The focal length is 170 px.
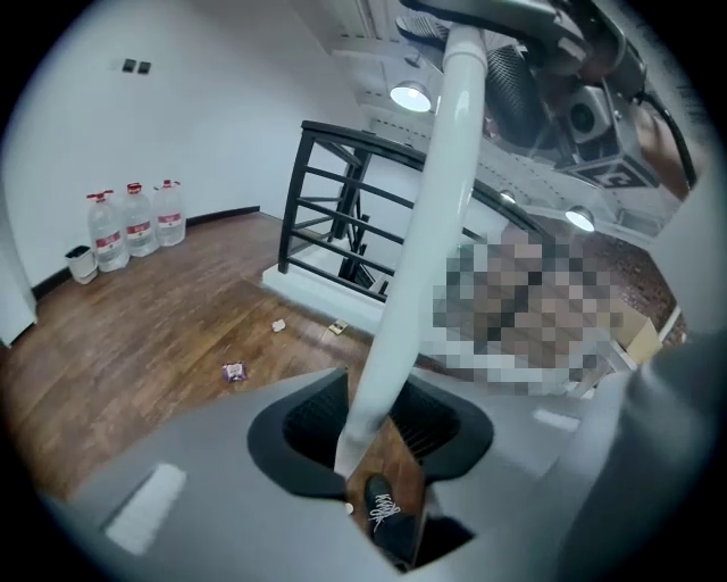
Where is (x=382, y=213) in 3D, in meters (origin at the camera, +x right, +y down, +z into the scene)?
(0.637, -2.676, 5.676)

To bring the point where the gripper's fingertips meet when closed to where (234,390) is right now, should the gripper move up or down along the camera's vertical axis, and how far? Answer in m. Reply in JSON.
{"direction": "down", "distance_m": 0.339}

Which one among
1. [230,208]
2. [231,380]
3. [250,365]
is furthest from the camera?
[230,208]

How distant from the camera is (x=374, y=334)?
1.07 m

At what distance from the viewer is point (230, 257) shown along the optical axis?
1.15 m

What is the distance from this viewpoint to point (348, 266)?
395.7cm

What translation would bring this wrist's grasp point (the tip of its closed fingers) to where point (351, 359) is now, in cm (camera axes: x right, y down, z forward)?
(-7.2, 31.2, 74.7)

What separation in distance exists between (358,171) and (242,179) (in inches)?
56.86

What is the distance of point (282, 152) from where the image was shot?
2.00m

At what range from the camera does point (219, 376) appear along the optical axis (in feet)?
1.74

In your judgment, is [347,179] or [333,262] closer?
[347,179]

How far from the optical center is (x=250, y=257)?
49.32 inches

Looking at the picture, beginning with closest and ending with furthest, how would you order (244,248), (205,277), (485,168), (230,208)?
(205,277) → (244,248) → (230,208) → (485,168)

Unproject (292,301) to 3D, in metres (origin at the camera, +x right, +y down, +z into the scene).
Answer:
(-0.453, 0.076, 1.042)

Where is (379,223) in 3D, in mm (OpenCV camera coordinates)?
(568, -2361, 5850)

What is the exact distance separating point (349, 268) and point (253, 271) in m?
2.91

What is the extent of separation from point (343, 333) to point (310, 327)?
0.635 ft

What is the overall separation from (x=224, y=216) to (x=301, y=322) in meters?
1.86

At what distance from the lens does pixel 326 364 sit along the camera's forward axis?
2.572ft

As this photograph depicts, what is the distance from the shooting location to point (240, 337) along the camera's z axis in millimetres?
711

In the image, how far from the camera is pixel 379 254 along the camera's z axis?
6.03 m

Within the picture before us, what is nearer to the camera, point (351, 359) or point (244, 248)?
point (351, 359)

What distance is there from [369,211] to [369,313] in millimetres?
5429

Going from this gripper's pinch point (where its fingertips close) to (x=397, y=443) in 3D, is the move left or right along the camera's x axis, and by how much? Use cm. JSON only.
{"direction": "right", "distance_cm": 12.9}

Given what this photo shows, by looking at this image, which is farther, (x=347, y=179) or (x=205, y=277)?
(x=205, y=277)

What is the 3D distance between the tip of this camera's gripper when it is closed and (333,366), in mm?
765

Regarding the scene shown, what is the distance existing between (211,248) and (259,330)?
99.9cm
